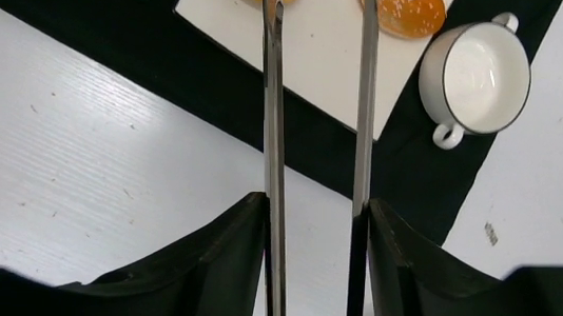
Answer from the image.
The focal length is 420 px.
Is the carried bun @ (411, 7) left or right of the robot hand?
Right

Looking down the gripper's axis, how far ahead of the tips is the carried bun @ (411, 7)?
24.8 cm

